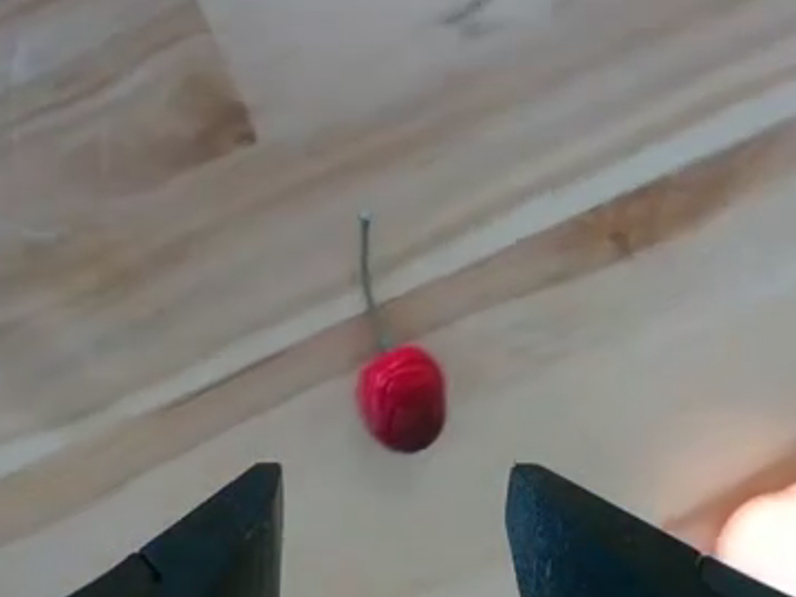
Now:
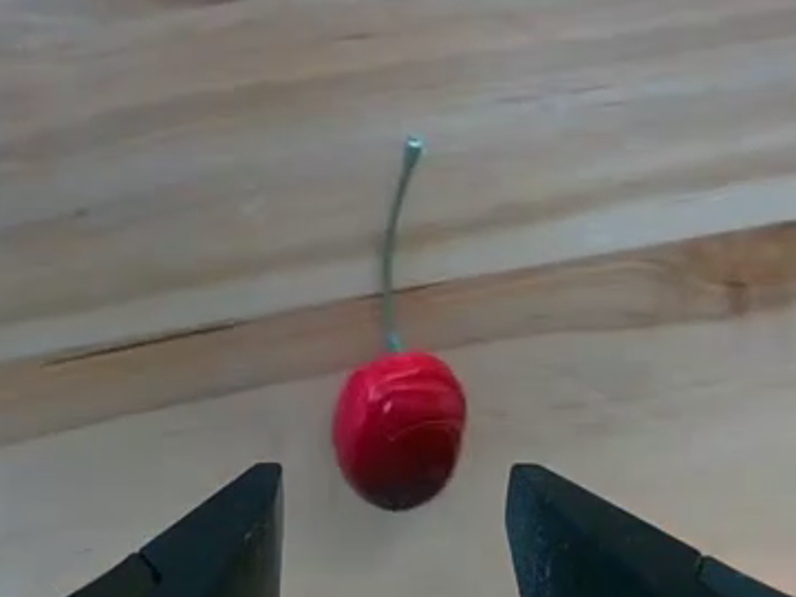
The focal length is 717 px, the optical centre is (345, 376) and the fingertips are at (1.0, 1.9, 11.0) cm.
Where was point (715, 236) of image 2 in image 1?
[591, 210]
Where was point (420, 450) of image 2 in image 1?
[420, 410]
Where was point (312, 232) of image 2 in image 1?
[313, 284]
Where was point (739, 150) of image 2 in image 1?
[595, 146]
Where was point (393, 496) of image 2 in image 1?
[406, 445]
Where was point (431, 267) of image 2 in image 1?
[400, 283]
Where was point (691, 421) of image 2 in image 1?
[610, 339]
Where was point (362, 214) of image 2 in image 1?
[344, 263]
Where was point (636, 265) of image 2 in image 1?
[541, 243]
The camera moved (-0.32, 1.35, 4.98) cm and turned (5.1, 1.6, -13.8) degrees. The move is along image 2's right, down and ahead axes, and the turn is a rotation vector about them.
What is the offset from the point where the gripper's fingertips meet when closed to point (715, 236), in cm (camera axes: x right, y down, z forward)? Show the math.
Match in image 1: (591, 210)
Lens distortion: small
Corrected for the turn = (591, 210) rotated by (-5.1, -1.6, 13.8) degrees = (590, 336)
Shift in x = 590 − 715 = -125 px
Pixels from centre = 590 − 345 = 245 px
Depth = (focal length × move right − pixels from centre × move ahead) ÷ shift = (717 × (-0.32) − 245 × 4.98) ÷ (-125) = (-229.44 − 1220.1) ÷ (-125) = -1449.54 ÷ (-125) = 11.6 cm
Right of the camera = (x − centre x) × depth ÷ focal length = (715 − 345) × 11.6 ÷ 717 = 6.0 cm
Down from the camera = (y − centre y) × depth ÷ focal length = (236 − 376) × 11.6 ÷ 717 = -2.3 cm
From the fingertips = (right, down, depth) − fingertips = (6.0, -2.3, 11.6) − (1.0, 1.9, 11.0) = (5.0, -4.2, 0.6) cm
Between the fingers? no
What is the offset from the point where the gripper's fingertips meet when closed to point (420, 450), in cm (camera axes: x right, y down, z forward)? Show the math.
Match in image 1: (420, 410)
Lens distortion: small
Corrected for the turn = (420, 410) rotated by (-5.1, -1.6, 13.8) degrees = (383, 488)
Shift in y = 488 − 450 = 38 px
Pixels from centre = 488 − 376 = 112 px
Depth = (focal length × move down − pixels from centre × move ahead) ÷ shift = (717 × 1.35 − 112 × 4.98) ÷ 38 = (967.95 − 557.76) ÷ 38 = 410.19 ÷ 38 = 10.8 cm
Right of the camera = (x − centre x) × depth ÷ focal length = (420 − 345) × 10.8 ÷ 717 = 1.1 cm
Down from the camera = (y − centre y) × depth ÷ focal length = (450 − 376) × 10.8 ÷ 717 = 1.1 cm
From the fingertips = (right, down, depth) − fingertips = (1.1, 1.1, 10.8) − (1.0, 1.9, 11.0) = (0.1, -0.8, -0.2) cm
Between the fingers? yes
